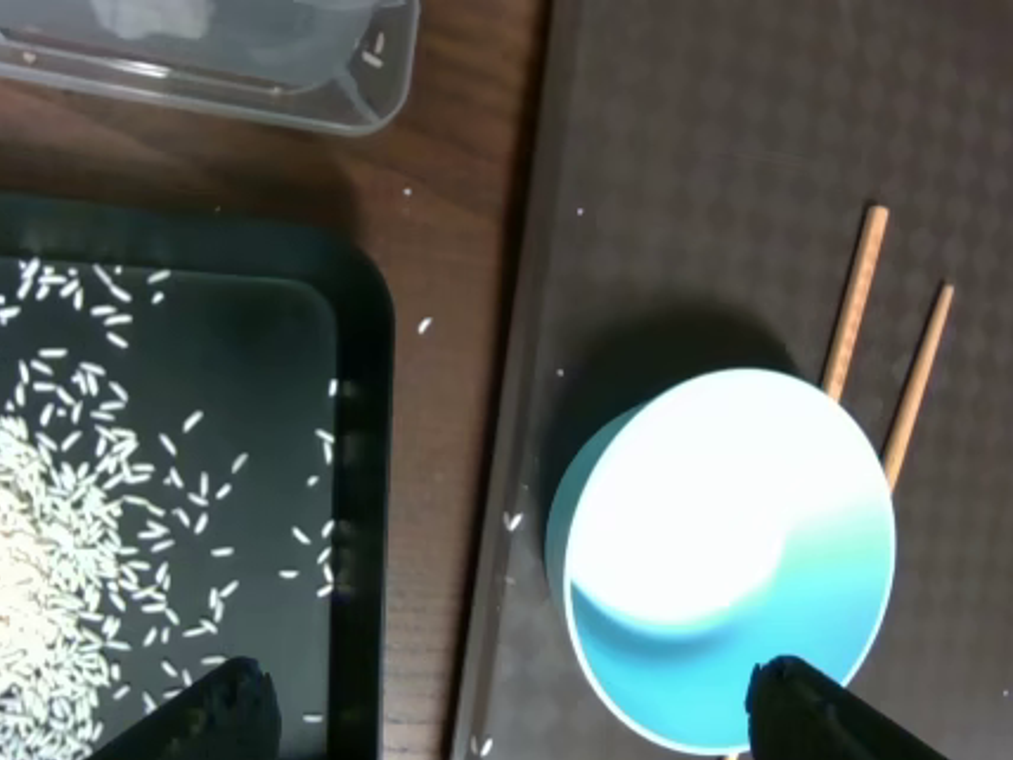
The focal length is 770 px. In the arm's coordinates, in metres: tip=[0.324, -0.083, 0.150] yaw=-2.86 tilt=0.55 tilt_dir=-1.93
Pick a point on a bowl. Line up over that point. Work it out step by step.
Bowl: at (720, 536)
Going straight down, the gripper lands at: (332, 522)
Offset right in the image ≈ 0.140 m
Offset up in the image ≈ -0.010 m
Image right, in the arm's axes = (cos(yaw), sin(yaw)) = (cos(-2.86), sin(-2.86)) = (-0.961, -0.278)
Image up, in the arm's axes = (-sin(yaw), cos(yaw)) = (0.278, -0.961)
Move = offset right × image right + offset up × image up = 0.140 × (-0.961, -0.278) + (-0.010) × (0.278, -0.961) = (-0.137, -0.029) m
Goal = tip + move = (0.324, -0.083) + (-0.137, -0.029) = (0.187, -0.112) m
Distance to move = √((-0.137)² + (-0.029)²) = 0.140 m
Already lined up (within 0.02 m)? 0.140 ≥ 0.02, so no
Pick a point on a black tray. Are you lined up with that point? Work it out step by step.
Black tray: at (268, 323)
Going straight down, the gripper lands at: (332, 522)
Offset right in the image ≈ -0.019 m
Offset up in the image ≈ 0.061 m
Image right, in the arm's axes = (cos(yaw), sin(yaw)) = (cos(-2.86), sin(-2.86)) = (-0.961, -0.278)
Image up, in the arm's axes = (-sin(yaw), cos(yaw)) = (0.278, -0.961)
Move = offset right × image right + offset up × image up = -0.019 × (-0.961, -0.278) + 0.061 × (0.278, -0.961) = (0.035, -0.053) m
Goal = tip + move = (0.324, -0.083) + (0.035, -0.053) = (0.359, -0.136) m
Distance to move = √(0.035² + (-0.053)²) = 0.064 m
Lined up (within 0.02 m)? 0.064 ≥ 0.02, so no
